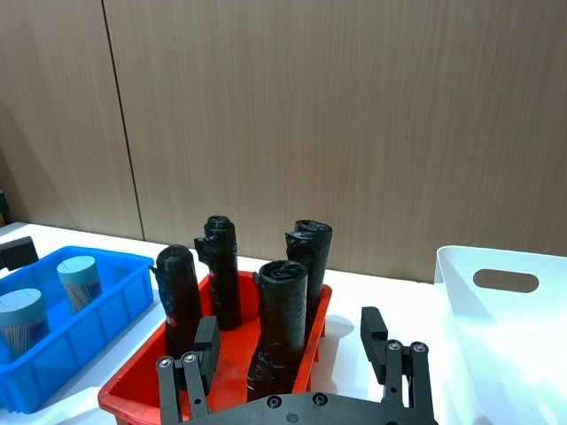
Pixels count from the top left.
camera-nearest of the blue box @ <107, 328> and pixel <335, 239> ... blue box @ <107, 328>
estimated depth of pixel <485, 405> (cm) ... 38.1
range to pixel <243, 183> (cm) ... 64.7
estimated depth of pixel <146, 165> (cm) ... 70.0
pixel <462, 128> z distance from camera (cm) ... 50.4
